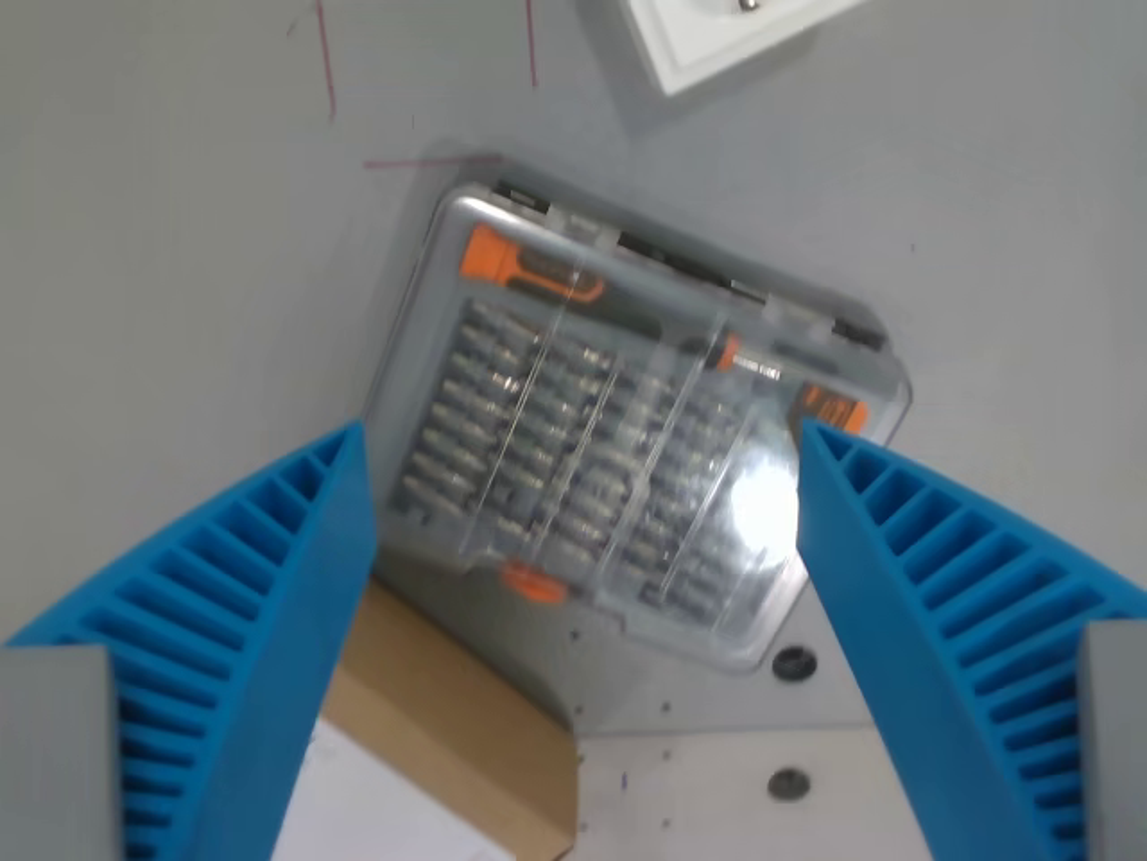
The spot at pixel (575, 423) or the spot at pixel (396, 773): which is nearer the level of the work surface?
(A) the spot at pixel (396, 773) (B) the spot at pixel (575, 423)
B
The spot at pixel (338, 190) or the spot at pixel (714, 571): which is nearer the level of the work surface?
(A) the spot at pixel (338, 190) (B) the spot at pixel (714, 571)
A
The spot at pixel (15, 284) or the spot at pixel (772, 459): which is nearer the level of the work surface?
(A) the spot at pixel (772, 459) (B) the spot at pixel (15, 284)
B
